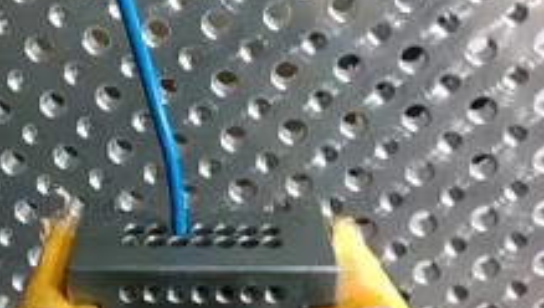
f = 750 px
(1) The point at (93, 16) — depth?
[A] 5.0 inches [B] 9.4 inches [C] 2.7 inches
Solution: B
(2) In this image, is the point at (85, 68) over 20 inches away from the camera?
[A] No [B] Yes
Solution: A
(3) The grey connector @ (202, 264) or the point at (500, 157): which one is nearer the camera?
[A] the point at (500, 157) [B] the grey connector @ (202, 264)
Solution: B
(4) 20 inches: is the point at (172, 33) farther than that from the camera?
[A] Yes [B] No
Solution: B
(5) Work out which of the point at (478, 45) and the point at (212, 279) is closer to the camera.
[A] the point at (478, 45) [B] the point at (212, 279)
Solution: B
